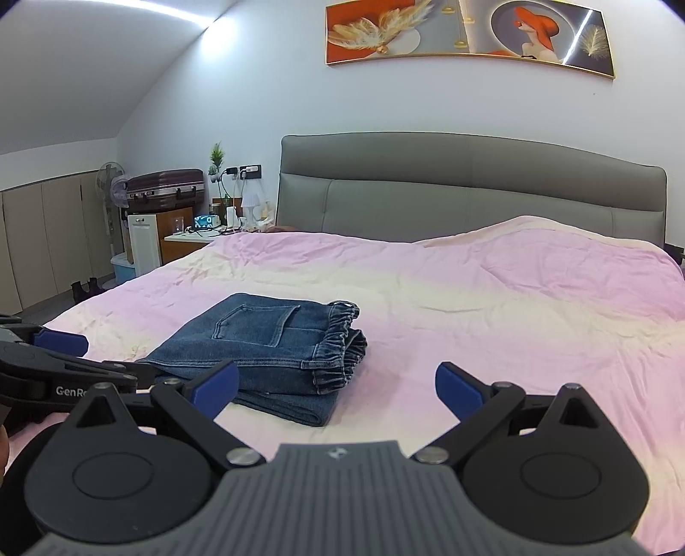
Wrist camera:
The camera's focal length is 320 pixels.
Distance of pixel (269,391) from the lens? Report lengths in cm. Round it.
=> 43 cm
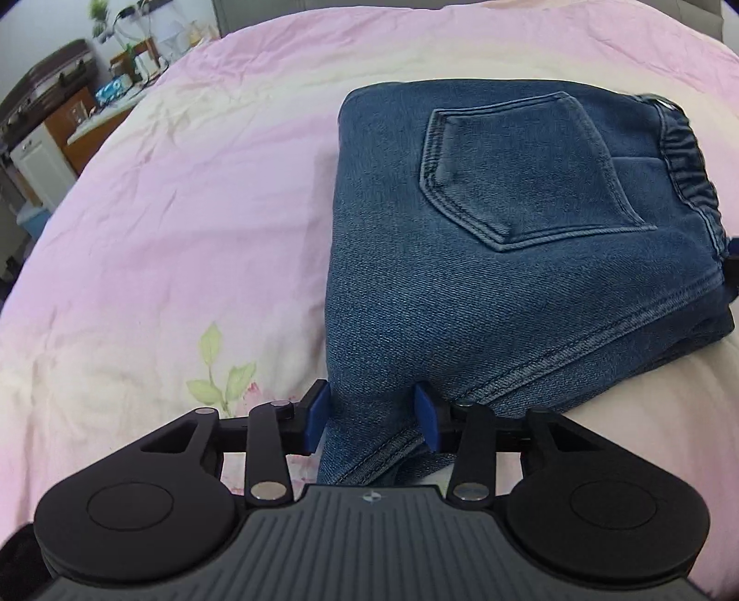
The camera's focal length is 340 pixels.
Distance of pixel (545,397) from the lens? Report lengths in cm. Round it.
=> 12 cm
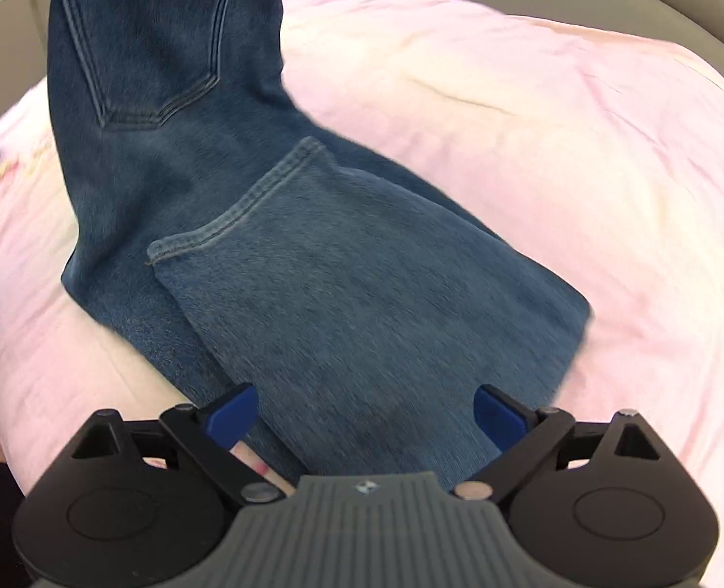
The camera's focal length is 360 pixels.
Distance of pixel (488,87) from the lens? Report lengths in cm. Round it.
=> 40 cm
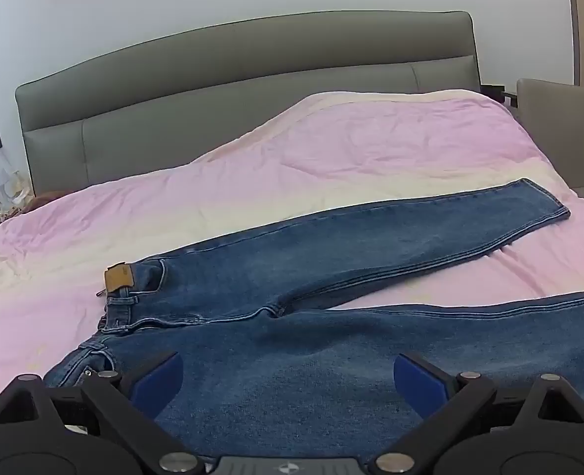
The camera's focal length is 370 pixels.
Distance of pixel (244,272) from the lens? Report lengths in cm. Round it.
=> 60 cm
